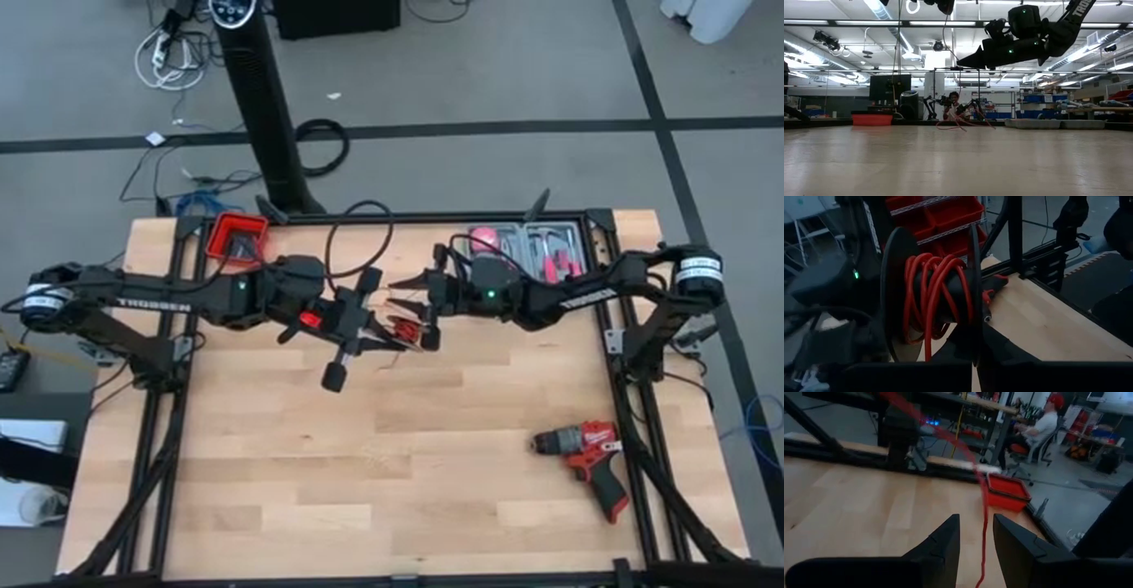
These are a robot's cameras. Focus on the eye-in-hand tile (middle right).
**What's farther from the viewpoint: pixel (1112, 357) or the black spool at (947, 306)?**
Pixel (1112, 357) is farther.

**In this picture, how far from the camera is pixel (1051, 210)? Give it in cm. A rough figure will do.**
336 centimetres from the camera.

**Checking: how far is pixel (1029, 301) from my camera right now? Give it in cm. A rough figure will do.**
About 52 centimetres from the camera.

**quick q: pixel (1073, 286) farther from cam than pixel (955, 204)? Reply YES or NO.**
NO

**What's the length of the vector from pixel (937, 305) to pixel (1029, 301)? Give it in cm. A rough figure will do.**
Estimated: 47 centimetres.

